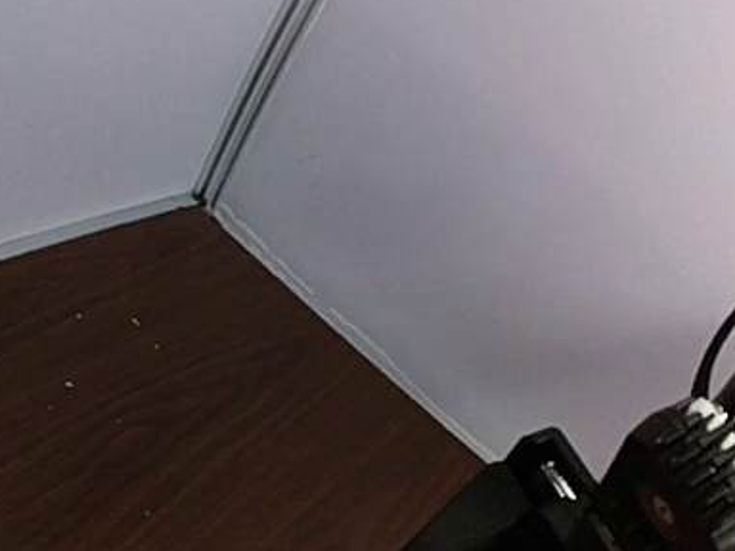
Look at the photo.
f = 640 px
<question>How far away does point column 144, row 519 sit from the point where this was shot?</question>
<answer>45.9 cm</answer>
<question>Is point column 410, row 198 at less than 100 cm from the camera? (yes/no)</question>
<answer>Yes</answer>
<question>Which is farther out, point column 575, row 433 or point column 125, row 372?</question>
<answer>Point column 575, row 433</answer>
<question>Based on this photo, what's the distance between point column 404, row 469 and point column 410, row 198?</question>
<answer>30.8 cm</answer>
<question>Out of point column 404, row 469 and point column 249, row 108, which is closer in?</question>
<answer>Point column 404, row 469</answer>
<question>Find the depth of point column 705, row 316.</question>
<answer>61.3 cm</answer>
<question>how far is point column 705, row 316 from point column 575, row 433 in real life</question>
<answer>20.9 cm</answer>
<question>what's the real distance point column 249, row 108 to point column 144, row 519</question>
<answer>53.2 cm</answer>
